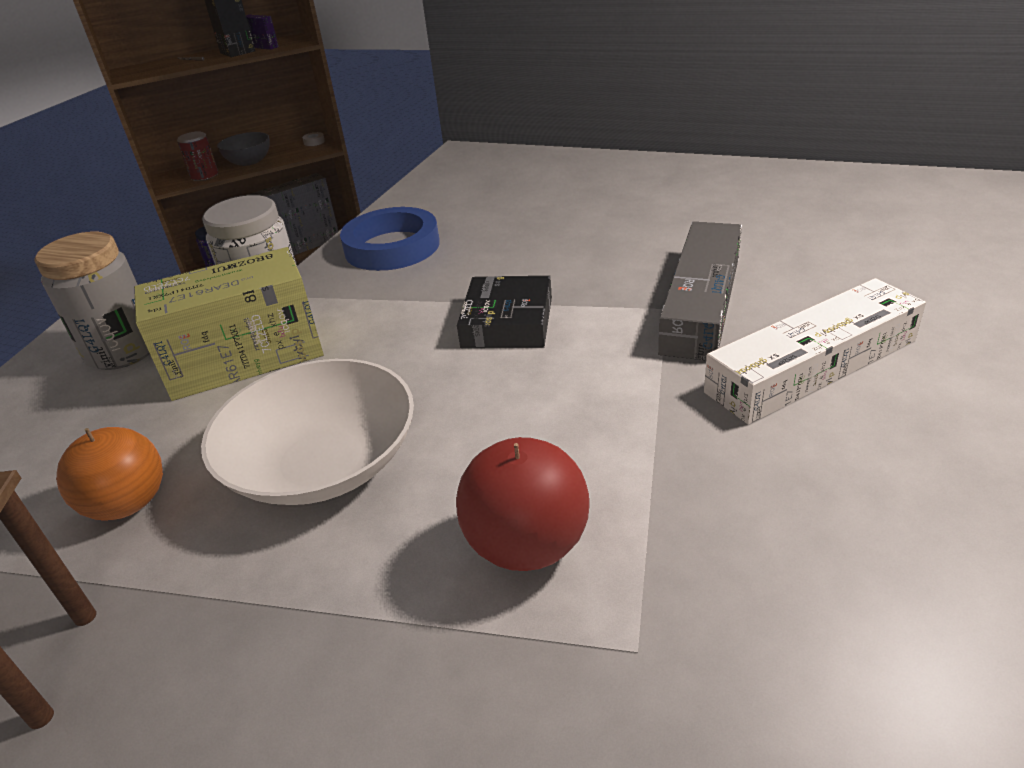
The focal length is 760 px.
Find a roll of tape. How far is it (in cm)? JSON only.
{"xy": [392, 251], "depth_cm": 78.4}
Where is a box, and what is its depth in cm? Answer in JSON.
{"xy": [811, 349], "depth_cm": 55.9}
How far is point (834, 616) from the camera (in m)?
0.424
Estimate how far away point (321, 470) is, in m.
0.550
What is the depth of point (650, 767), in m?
0.367
